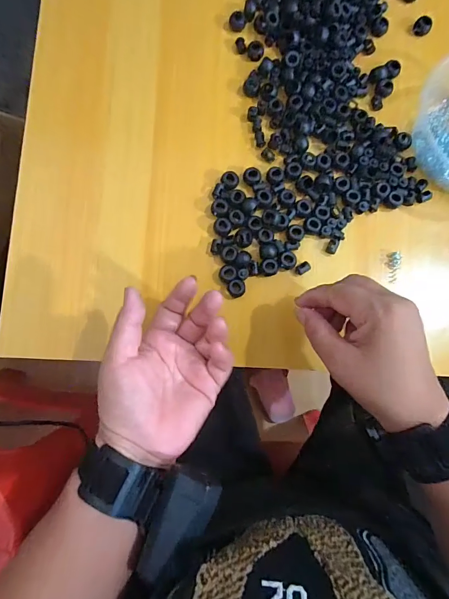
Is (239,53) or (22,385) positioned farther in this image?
(22,385)

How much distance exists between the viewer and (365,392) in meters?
0.244

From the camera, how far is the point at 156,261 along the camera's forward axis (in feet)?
1.145

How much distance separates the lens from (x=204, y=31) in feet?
1.276

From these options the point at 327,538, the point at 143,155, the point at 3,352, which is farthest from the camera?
the point at 143,155

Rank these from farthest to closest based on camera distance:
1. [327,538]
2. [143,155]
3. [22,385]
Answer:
1. [22,385]
2. [143,155]
3. [327,538]

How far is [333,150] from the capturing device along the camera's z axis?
0.361 m

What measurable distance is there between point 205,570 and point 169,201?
303 mm

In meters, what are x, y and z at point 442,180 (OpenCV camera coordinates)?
(0.211, -0.115, 0.348)

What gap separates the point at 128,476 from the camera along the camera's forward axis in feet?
0.790

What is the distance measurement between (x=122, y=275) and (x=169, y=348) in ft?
0.322

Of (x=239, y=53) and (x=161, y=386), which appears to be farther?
(x=239, y=53)

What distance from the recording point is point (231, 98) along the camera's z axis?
37.5 centimetres

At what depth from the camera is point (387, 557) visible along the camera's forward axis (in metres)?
0.263

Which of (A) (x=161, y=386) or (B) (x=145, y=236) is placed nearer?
(A) (x=161, y=386)

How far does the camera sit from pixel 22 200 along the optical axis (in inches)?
13.83

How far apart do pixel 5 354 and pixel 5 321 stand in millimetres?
30

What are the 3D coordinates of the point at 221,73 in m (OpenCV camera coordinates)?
(-0.004, -0.239, 0.380)

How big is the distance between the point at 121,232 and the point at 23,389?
64.8 centimetres

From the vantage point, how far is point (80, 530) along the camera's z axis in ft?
0.826

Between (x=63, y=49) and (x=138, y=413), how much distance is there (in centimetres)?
37.6

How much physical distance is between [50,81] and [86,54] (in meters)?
0.048

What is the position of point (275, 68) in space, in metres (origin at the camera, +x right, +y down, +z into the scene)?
(0.052, -0.237, 0.369)
